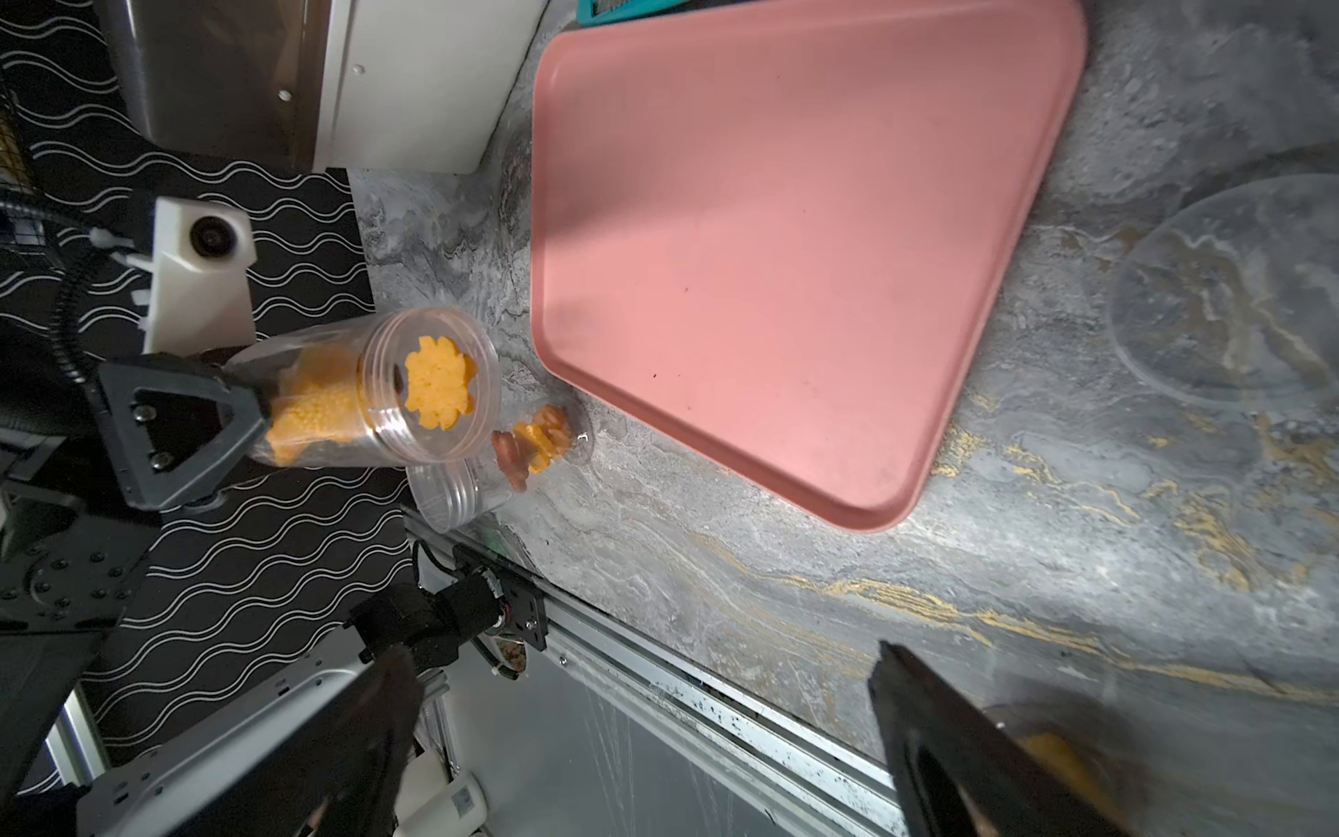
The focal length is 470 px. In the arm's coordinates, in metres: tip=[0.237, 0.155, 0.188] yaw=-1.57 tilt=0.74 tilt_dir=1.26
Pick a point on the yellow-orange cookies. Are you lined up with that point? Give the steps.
Yellow-orange cookies: at (438, 380)
Going straight down, the gripper lands at: (899, 447)
Gap right in the image ≈ -0.152 m
Gap up in the image ≈ 0.033 m
Image right, in the arm's axes = (cos(yaw), sin(yaw)) = (cos(-1.57), sin(-1.57)) = (0.001, -1.000)
Image up, in the arm's axes = (-sin(yaw), cos(yaw)) = (1.000, 0.001)
Move = gap right × image right + gap up × image up = -0.152 × (0.001, -1.000) + 0.033 × (1.000, 0.001) = (0.033, 0.152) m
Target = tip + move = (0.237, 0.155) + (0.033, 0.152) = (0.270, 0.307) m
Distance to move = √(0.033² + 0.152²) = 0.156 m
Lined up (within 0.02 m)? 0.156 ≥ 0.02, so no
